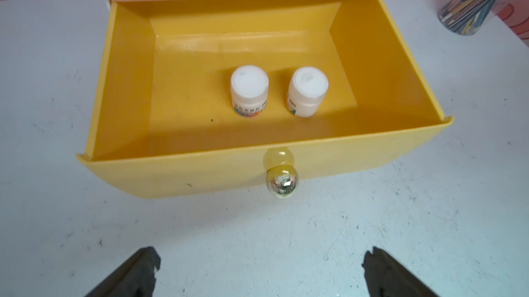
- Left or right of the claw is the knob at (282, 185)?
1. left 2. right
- 2
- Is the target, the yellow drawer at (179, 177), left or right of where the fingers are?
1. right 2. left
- 2
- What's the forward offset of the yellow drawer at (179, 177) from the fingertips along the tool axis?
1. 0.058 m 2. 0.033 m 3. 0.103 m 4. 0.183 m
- 1
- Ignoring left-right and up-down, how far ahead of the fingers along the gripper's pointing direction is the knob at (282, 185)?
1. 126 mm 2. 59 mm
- 2
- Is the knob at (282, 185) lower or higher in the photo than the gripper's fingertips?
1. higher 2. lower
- 1
